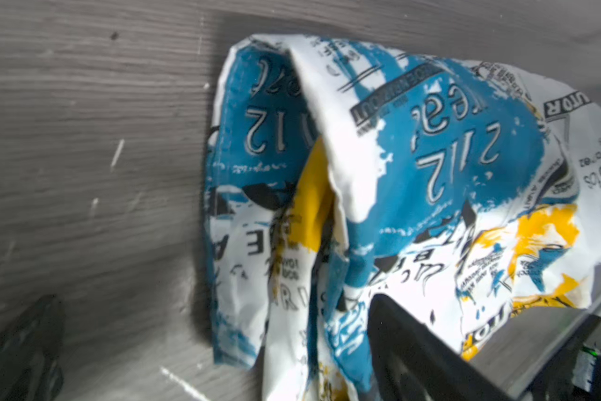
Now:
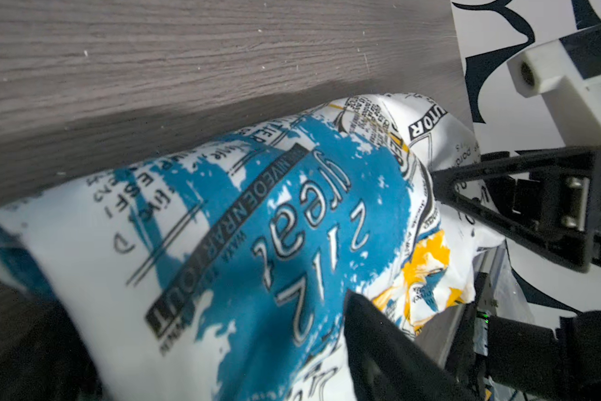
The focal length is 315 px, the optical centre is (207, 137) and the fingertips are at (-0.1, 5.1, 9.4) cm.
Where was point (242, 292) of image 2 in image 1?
[400, 137]
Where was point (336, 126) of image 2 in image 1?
[474, 71]
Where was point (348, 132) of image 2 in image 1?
[485, 79]
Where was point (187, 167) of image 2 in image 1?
[366, 46]
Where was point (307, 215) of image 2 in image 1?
[452, 107]
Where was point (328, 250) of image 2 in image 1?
[461, 148]
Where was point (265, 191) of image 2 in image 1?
[423, 77]
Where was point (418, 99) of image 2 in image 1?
[559, 83]
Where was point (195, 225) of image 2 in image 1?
[377, 76]
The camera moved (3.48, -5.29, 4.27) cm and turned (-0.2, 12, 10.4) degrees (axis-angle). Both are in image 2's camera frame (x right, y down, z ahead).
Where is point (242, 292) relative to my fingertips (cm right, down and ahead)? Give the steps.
Same point in image 1: (400, 137)
Lens distortion: small
Without the rotation = (400, 137) rotated by (0.2, -12, -10.4) degrees = (316, 110)
Parallax in y = 110 - 292 = -182 px
Pixels from centre = 110 - 137 = -27 px
Depth = (focal length * move down - pixels from centre * move ahead) / parallax = (315 * (-5.29) - (-27) * 4.27) / (-182) = (-1666.35 - (-115.29)) / (-182) = -1551.06 / (-182) = 8.5 cm
Right of the camera ~ 0.9 cm
Down from the camera ~ 3.9 cm
Offset = (right, down, depth) - fingertips = (0.9, 3.9, 8.5) - (-0.1, 5.1, 9.4) = (1.0, -1.2, -0.9) cm
If I closed now, would that point be between the fingertips? maybe
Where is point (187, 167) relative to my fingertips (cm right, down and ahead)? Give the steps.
Same point in image 1: (366, 46)
Lens distortion: small
Without the rotation = (366, 46) rotated by (0.2, -12, -10.4) degrees = (273, 32)
Parallax in y = 32 - 167 = -135 px
Pixels from centre = 32 - 137 = -105 px
Depth = (focal length * move down - pixels from centre * move ahead) / parallax = (315 * (-5.29) - (-105) * 4.27) / (-135) = (-1666.35 - (-448.35)) / (-135) = -1218 / (-135) = 9.0 cm
Right of the camera = (x - centre x) * depth / focal length = (187 - 207) * 9.0 / 315 = -0.6 cm
Down from the camera = (y - centre y) * depth / focal length = (167 - 137) * 9.0 / 315 = 0.9 cm
Offset = (right, down, depth) - fingertips = (-0.6, 0.9, 9.0) - (-0.1, 5.1, 9.4) = (-0.5, -4.2, -0.4) cm
If I closed now, would that point be between the fingertips? no
